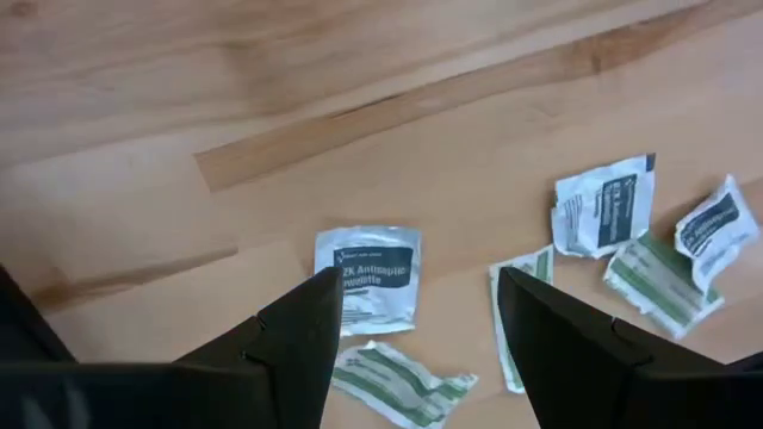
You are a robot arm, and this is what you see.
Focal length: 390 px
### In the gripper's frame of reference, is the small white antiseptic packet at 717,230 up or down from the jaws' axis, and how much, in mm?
Down 20 millimeters.

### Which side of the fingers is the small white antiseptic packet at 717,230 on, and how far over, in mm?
Right 167 millimeters.

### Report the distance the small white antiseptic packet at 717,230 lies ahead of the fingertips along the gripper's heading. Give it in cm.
9.3 centimeters.

